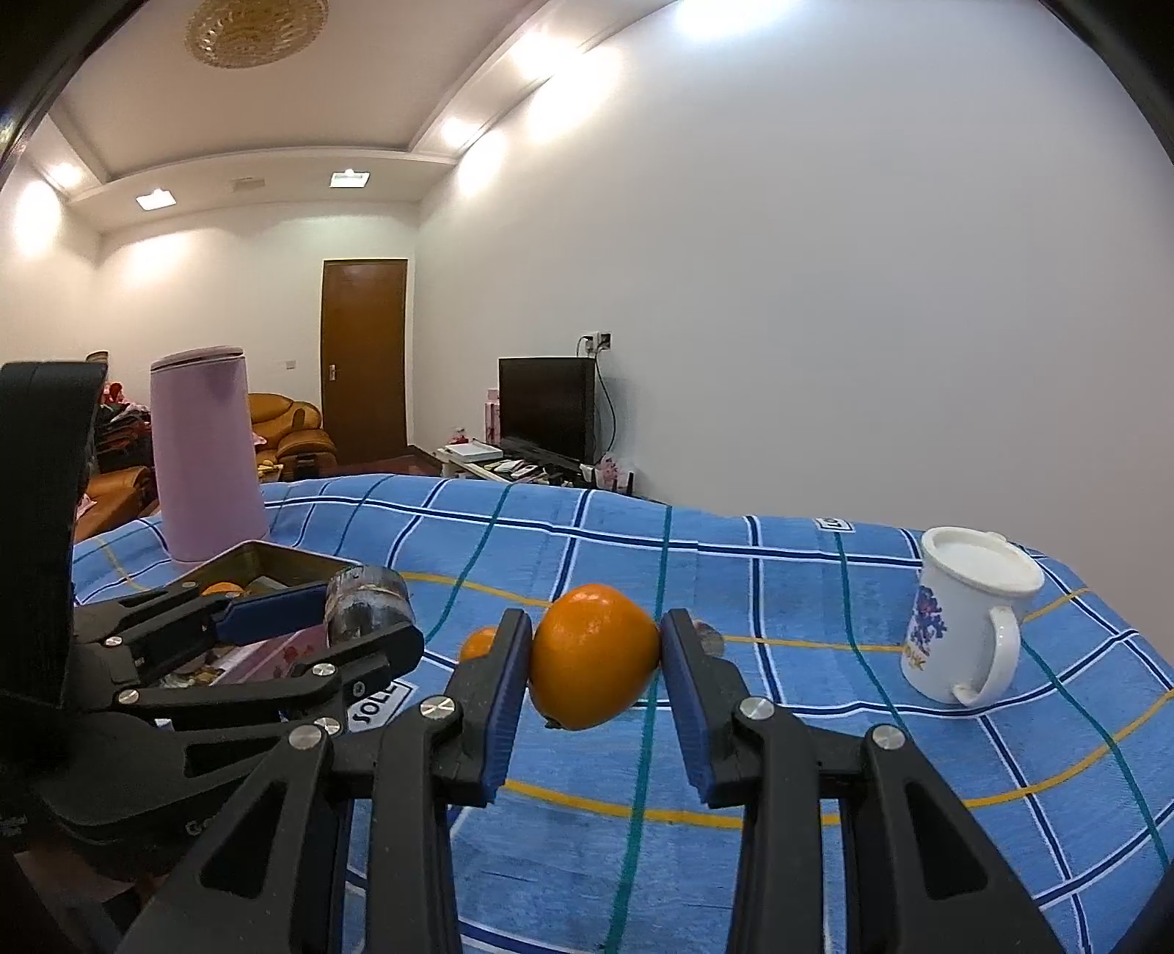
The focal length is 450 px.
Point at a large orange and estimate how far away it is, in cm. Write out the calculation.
Location: (596, 647)
Edge pixels: (538, 627), (642, 690)
Span in pixels = √((642 − 538)² + (690 − 627)²) = 122 px
Real span ≈ 3.1 cm
Distance = focal length × real span ÷ span in pixels = 450 × 3.1 ÷ 122 = 11.4 cm
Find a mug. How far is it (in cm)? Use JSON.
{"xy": [976, 588], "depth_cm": 18.5}
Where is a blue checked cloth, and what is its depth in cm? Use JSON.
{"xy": [596, 849], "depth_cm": 14.6}
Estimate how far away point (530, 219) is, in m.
2.131
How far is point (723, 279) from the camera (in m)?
1.312
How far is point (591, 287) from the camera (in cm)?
183.3
